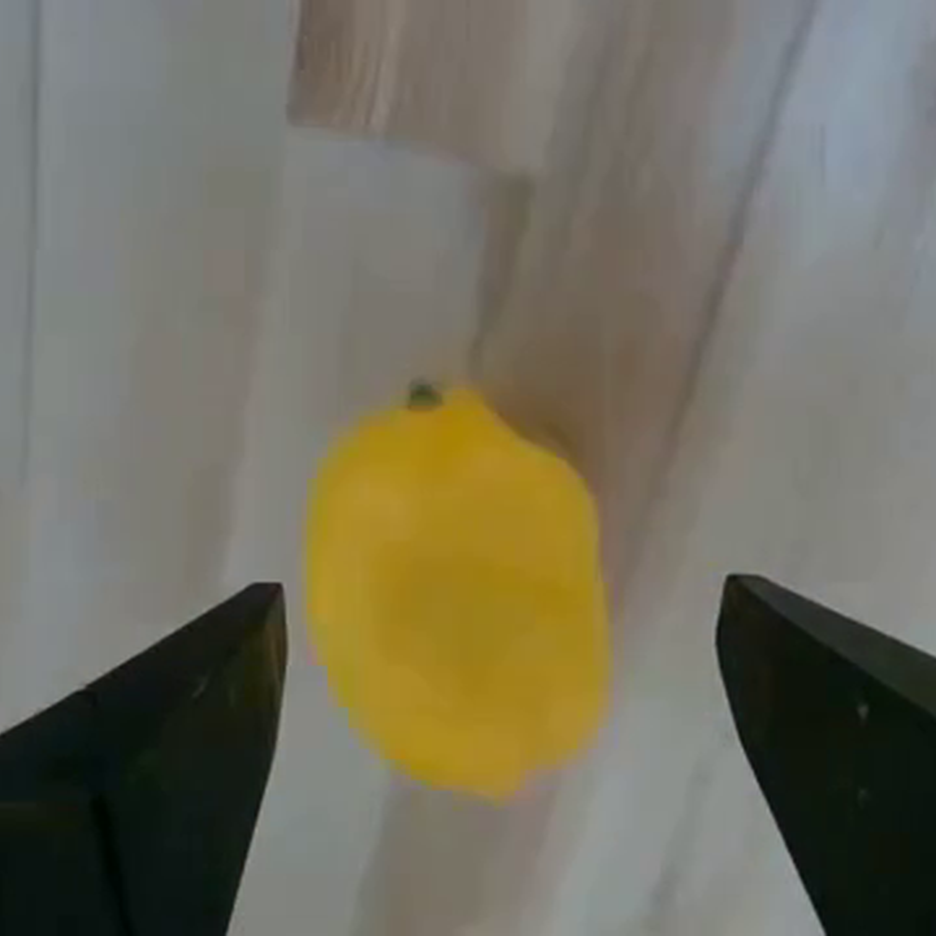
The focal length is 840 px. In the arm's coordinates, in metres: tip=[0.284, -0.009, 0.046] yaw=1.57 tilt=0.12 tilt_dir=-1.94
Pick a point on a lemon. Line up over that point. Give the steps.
Lemon: pixel (451, 586)
Where the gripper would land: (504, 559)
Offset right in the picture ≈ -0.007 m
Offset up in the picture ≈ -0.004 m
Picture right, in the arm's axes = (cos(yaw), sin(yaw)) = (cos(1.57), sin(1.57)) = (0.001, 1.000)
Picture up, in the arm's axes = (-sin(yaw), cos(yaw)) = (-1.000, 0.001)
Move = offset right * picture right + offset up * picture up = -0.007 * (0.001, 1.000) + (-0.004) * (-1.000, 0.001) = (0.004, -0.007) m
Goal = tip + move = (0.284, -0.009) + (0.004, -0.007) = (0.288, -0.016) m
Length of the move = sqrt(0.004^2 + (-0.007)^2) = 0.008 m
Already lined up (within 0.02 m)? 0.008 < 0.02, so yes
